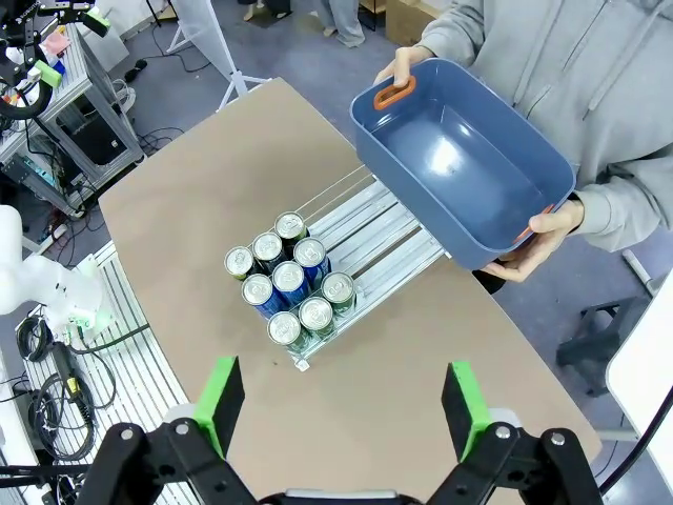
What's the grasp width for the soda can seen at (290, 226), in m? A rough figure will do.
0.05
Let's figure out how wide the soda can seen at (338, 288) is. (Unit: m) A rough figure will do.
0.05
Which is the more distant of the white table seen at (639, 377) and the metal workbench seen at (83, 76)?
metal workbench
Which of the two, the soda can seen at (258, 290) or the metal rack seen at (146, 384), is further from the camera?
metal rack
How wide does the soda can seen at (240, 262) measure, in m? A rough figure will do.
0.05
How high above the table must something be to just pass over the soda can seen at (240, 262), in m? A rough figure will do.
0.13
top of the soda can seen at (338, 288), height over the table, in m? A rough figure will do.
0.14
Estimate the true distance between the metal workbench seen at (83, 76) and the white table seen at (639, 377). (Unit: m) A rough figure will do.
2.20
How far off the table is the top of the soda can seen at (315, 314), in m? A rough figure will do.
0.14
